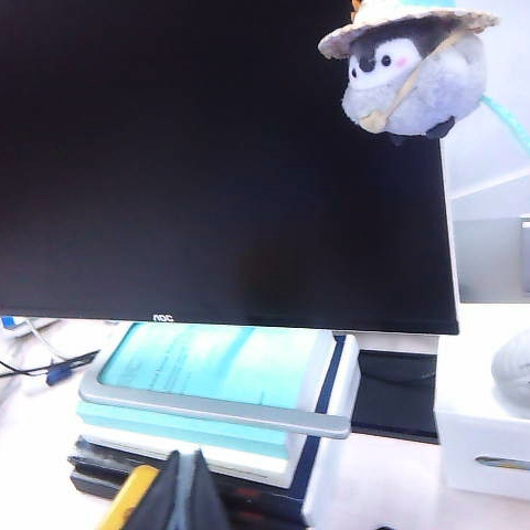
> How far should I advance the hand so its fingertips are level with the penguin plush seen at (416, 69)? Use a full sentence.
Looking down the gripper's axis, the fingertips are behind the penguin plush seen at (416, 69) by 0.156 m.
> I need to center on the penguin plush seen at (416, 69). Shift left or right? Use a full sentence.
In this image, the penguin plush seen at (416, 69) sits on the gripper's right.
